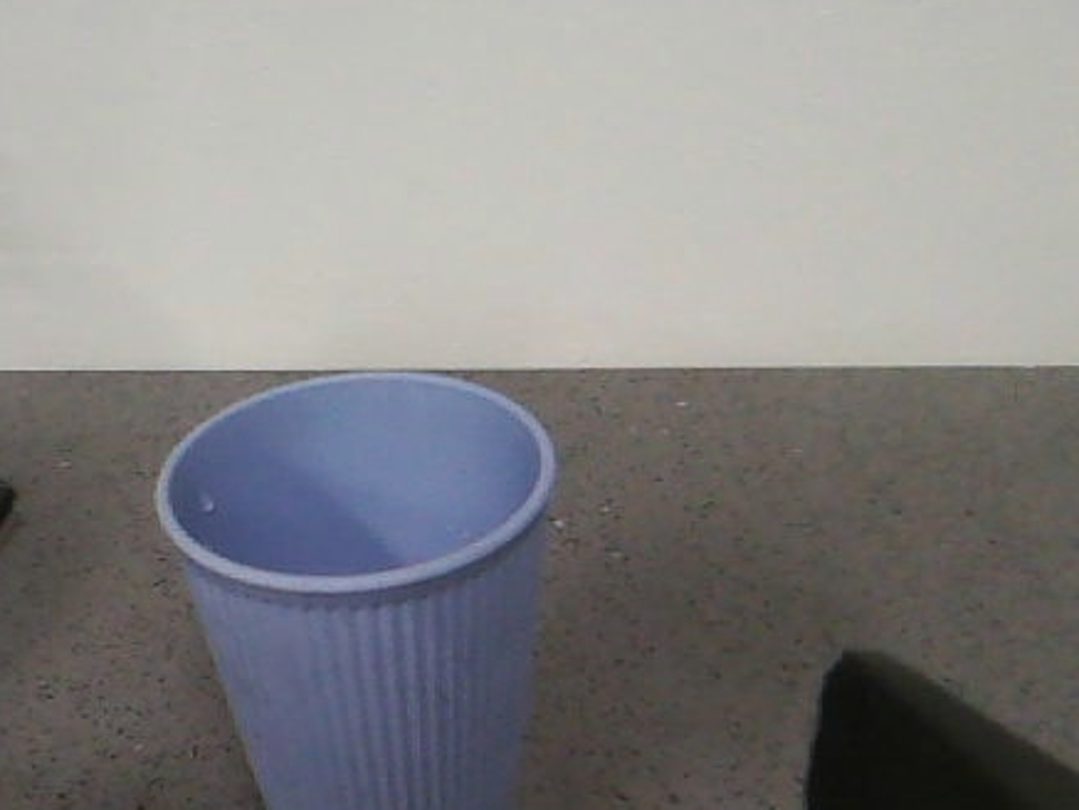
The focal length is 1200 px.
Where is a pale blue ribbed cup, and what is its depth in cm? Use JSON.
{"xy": [354, 517], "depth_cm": 29.8}
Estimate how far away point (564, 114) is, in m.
0.47
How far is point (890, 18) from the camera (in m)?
0.44
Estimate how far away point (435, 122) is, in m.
0.48
